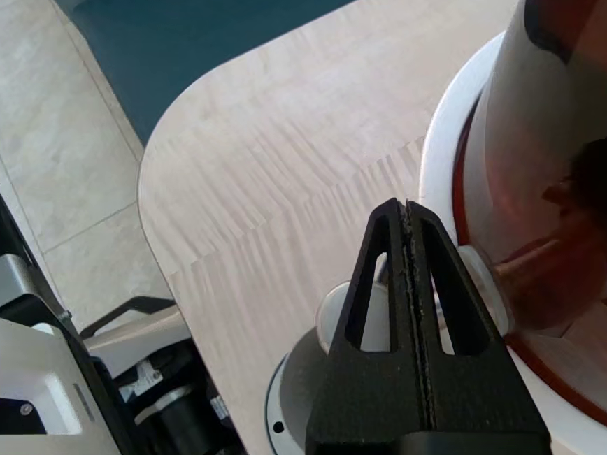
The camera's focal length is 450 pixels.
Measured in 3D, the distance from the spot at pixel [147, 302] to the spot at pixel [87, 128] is 82 cm.
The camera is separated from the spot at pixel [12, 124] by 165 cm.
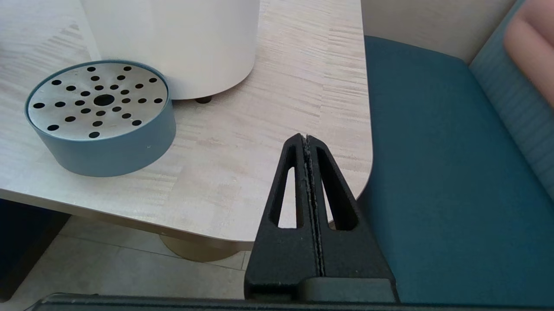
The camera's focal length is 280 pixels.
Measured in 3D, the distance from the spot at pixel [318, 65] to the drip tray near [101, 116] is 32 cm.
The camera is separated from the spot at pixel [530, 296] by 56 cm.
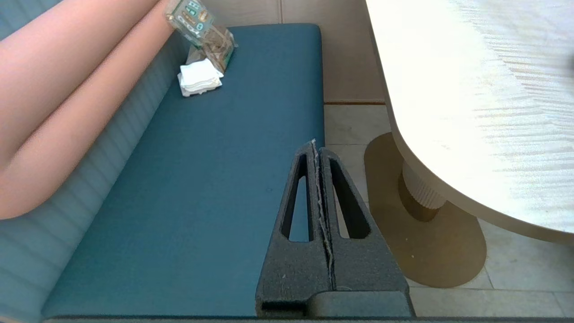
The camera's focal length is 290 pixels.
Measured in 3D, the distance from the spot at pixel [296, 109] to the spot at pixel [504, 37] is 55 cm.
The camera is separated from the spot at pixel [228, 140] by 86 cm.
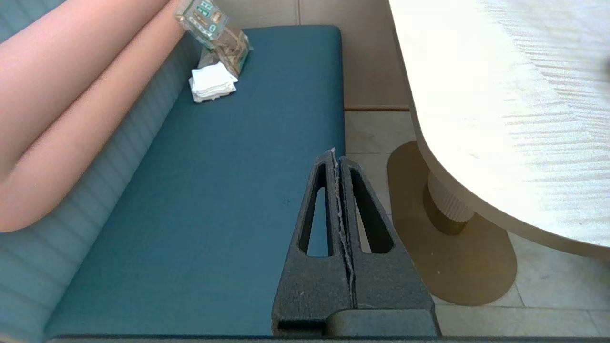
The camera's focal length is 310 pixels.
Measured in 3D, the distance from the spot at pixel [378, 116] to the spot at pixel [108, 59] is 136 cm.
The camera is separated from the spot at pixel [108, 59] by 69 cm.
